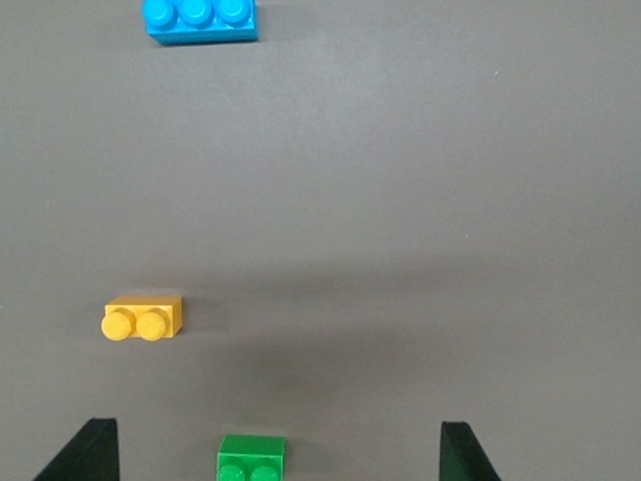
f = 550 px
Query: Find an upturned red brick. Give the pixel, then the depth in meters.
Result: Not in this picture.
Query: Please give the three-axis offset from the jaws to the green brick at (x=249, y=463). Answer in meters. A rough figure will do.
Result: Left by 0.05 metres, then down by 0.19 metres, then forward by 0.34 metres.
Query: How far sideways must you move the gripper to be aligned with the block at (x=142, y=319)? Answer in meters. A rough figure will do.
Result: Left by 0.14 metres.
